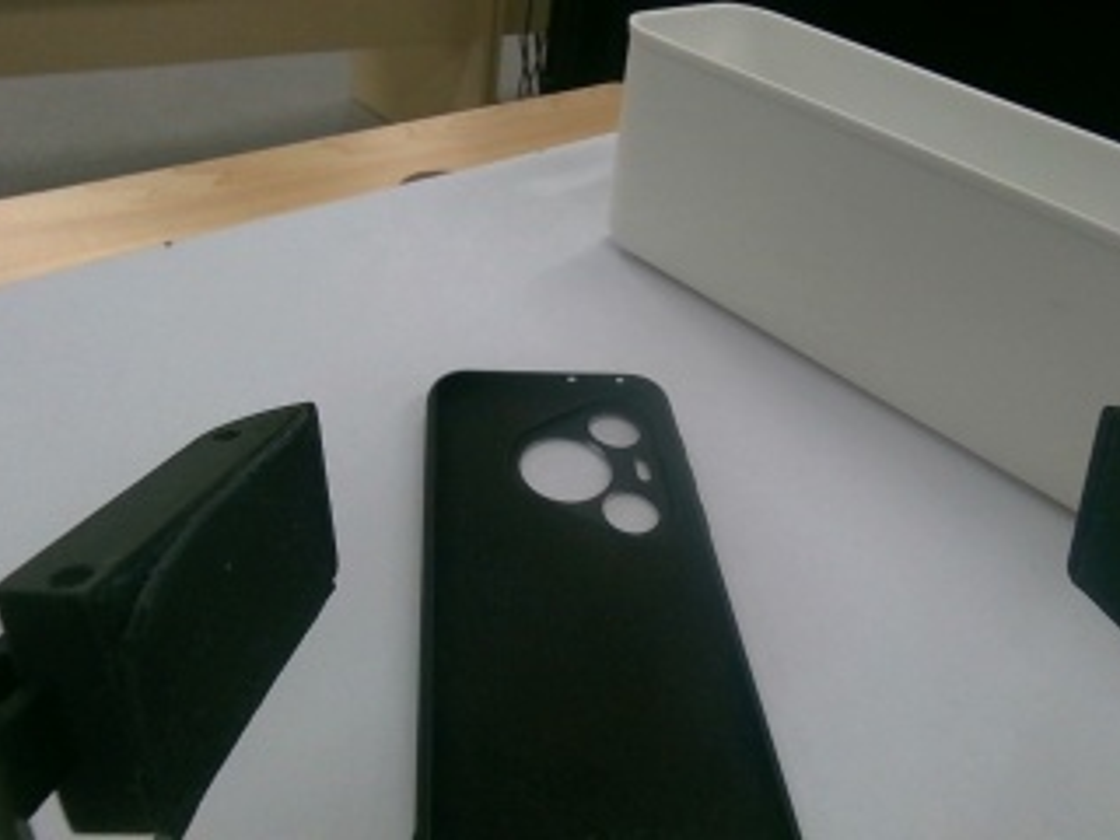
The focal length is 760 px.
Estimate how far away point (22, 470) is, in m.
0.203
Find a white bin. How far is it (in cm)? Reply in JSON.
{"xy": [1009, 271], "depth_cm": 23.7}
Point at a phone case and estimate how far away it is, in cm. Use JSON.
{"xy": [589, 712], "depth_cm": 17.6}
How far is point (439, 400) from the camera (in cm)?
24.3
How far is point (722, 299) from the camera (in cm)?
31.8
